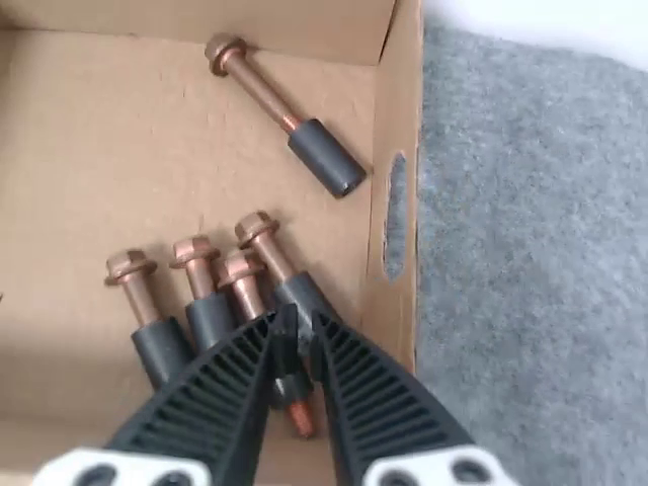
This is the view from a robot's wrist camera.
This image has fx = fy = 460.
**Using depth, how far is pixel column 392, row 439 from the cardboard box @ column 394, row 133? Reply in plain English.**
Measured in 3D, the distance from pixel column 392, row 439 to the cardboard box @ column 394, row 133 is 4.7 inches.

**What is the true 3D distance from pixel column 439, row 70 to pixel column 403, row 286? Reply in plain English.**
Between pixel column 439, row 70 and pixel column 403, row 286, the distance is 5.2 inches.

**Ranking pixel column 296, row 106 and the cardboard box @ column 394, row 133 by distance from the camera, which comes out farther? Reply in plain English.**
Of the two, pixel column 296, row 106 and the cardboard box @ column 394, row 133, the farther is pixel column 296, row 106.

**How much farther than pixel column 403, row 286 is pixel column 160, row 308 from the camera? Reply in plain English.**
Pixel column 160, row 308 is more remote from the camera than pixel column 403, row 286 by 1.6 inches.

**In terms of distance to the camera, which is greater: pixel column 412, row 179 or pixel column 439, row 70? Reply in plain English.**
Of pixel column 412, row 179 and pixel column 439, row 70, the one with the larger depth is pixel column 439, row 70.

